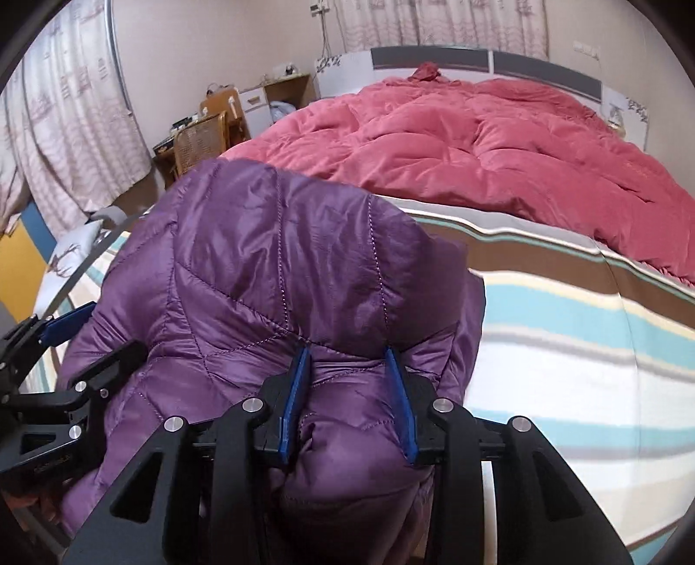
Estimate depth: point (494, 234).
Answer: 234 mm
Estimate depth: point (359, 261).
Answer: 108 mm
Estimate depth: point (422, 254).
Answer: 106 mm
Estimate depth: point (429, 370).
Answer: 108 mm
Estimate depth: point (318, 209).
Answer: 120 mm
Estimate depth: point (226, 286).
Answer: 123 mm
